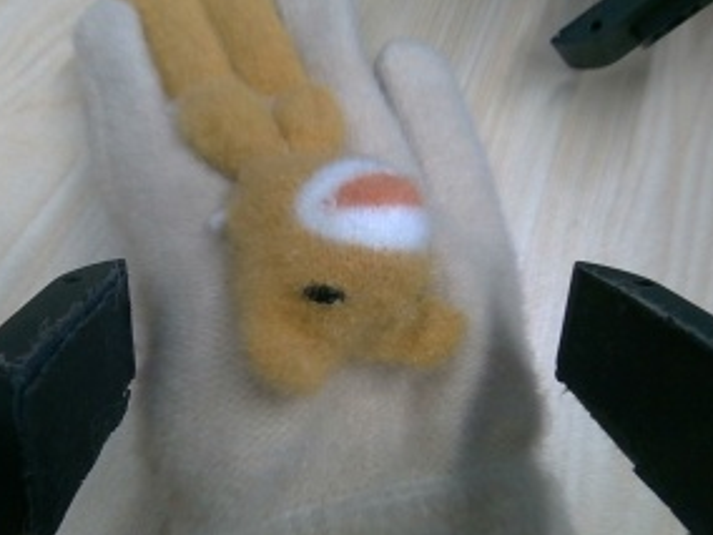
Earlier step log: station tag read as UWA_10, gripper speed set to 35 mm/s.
Prompt: how far away is pixel (337, 533) from the camera in this shot
Use inches. Return JSON.
Response: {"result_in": 3.8}

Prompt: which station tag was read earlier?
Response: The station tag was UWA_10.

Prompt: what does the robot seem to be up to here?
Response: It seems to be lining up its open gripper to grab the fuzzy orange-brown toy or what it's lying on.

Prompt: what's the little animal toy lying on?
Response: a pale glove

Prompt: Is distance camera to the glove at (320, 267) smaller than 6 inches? Return JSON.
Response: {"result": true}

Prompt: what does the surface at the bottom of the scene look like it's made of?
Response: It looks like light wood or a wood-grain laminate.

